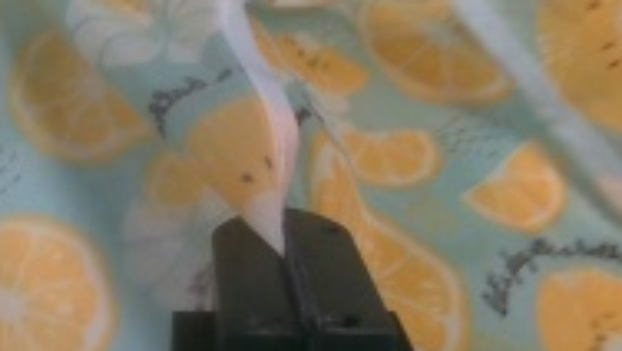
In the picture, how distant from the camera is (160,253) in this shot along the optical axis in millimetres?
173

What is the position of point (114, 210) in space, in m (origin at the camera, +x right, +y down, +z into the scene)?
(-0.051, 0.009, 0.179)

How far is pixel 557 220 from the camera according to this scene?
7.23 inches

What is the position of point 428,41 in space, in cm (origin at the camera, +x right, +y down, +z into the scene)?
(3.1, -3.6, 20.7)

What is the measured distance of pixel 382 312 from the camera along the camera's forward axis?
0.09 metres

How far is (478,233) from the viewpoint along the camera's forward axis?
18.0 centimetres

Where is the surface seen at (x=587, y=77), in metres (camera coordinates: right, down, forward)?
(0.071, -0.025, 0.202)

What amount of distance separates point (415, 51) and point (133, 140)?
8.1cm

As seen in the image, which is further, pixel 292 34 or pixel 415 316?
pixel 292 34

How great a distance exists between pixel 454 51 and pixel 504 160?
34 millimetres

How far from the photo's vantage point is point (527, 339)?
0.17 metres

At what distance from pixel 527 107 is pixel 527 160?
0.050 feet

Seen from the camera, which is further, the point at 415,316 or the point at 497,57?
the point at 497,57

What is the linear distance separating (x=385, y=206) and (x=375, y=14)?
6.0 centimetres

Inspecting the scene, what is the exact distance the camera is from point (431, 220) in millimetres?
182

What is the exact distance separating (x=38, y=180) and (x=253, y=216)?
3.39 inches

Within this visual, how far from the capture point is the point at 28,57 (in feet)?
0.64

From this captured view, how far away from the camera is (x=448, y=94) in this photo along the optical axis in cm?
20.3

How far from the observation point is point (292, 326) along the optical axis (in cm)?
8.5

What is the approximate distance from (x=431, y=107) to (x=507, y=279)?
0.172 feet
